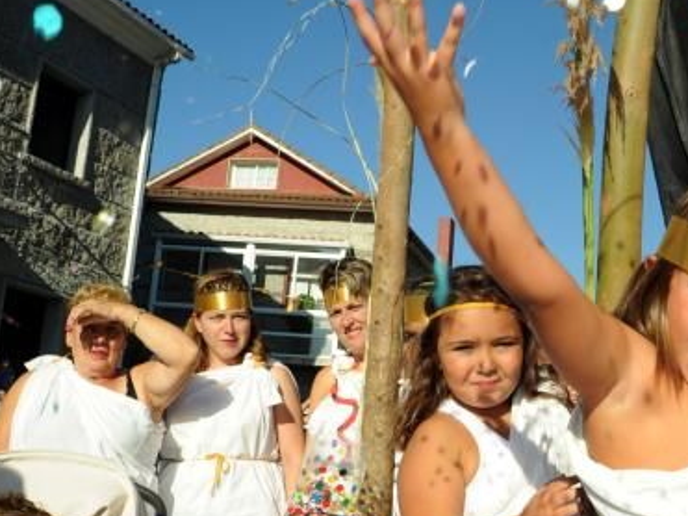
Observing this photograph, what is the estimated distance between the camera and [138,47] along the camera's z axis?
50.3 feet

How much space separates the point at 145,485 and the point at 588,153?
2348 millimetres

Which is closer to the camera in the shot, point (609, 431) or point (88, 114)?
point (609, 431)

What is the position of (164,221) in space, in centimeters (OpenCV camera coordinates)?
(-339, -70, 1974)

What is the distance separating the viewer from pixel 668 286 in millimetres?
1737

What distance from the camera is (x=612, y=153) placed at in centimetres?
197

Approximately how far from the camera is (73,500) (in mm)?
3396

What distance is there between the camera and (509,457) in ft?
7.81

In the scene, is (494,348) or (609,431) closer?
(609,431)

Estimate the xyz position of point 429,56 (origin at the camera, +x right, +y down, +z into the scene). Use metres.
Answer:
(0.13, -0.29, 1.37)

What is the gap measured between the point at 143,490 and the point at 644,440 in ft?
7.60

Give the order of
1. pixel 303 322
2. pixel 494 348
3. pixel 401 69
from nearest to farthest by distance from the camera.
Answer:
pixel 401 69, pixel 494 348, pixel 303 322

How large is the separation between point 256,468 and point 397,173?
1997mm

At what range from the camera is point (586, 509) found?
5.75 ft

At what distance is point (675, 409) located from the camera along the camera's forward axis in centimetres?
165

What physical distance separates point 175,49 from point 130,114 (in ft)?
4.25

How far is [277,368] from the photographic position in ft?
15.5

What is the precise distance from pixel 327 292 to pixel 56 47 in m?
10.5

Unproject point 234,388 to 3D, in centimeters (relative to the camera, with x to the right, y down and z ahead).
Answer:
(-46, 59, 445)

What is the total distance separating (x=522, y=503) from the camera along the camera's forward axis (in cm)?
232

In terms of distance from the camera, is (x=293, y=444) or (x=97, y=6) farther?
(x=97, y=6)

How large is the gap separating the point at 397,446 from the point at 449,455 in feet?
1.48

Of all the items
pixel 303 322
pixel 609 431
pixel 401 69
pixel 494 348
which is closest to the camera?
pixel 401 69
